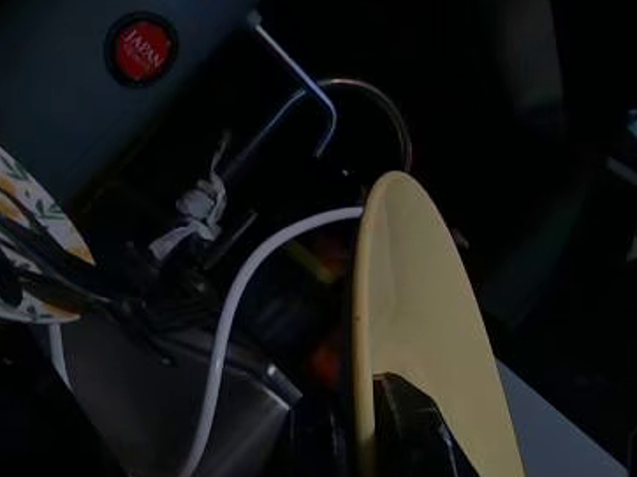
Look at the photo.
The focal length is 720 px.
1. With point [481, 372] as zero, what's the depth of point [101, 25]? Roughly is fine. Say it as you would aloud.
eighteen centimetres
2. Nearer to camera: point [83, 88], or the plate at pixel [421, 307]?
the plate at pixel [421, 307]
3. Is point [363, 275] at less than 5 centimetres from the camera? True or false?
false
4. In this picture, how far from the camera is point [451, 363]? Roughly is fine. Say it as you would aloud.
twenty-two centimetres
